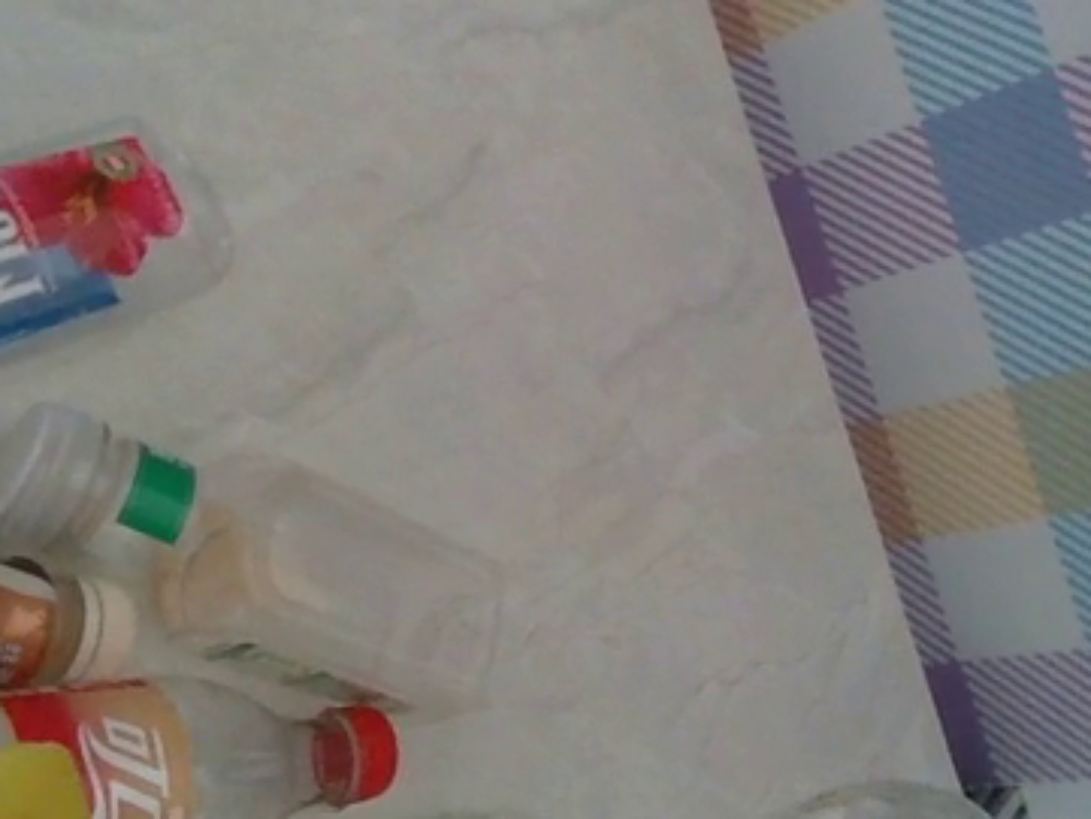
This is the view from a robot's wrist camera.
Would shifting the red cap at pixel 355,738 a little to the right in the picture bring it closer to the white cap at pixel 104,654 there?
no
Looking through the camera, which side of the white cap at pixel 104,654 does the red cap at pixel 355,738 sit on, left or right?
right
